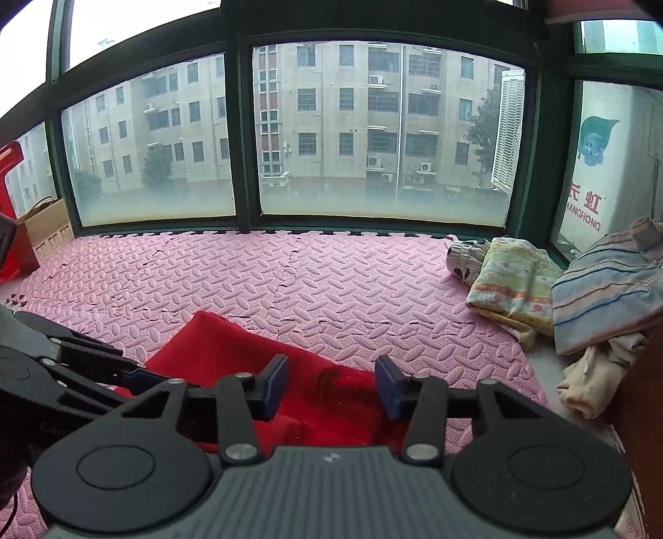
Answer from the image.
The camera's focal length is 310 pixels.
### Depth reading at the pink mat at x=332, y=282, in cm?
44.6 centimetres

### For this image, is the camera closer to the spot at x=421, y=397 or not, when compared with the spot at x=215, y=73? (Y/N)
Y

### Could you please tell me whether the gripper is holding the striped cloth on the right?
No, the striped cloth is lying off to the right, away from the gripper's fingers.

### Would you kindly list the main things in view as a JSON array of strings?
["robot gripper", "red cloth", "textured mat", "folded fabrics", "windows", "buildings outside", "cardboard box"]

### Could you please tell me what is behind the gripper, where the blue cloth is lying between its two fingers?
The cloth lying between the gripper's fingers is actually red, not blue.

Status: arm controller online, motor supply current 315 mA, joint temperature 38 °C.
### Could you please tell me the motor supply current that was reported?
315 mA

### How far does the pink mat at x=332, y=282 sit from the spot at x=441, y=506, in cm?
41.0 centimetres

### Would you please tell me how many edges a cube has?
A cube has 12 edges.

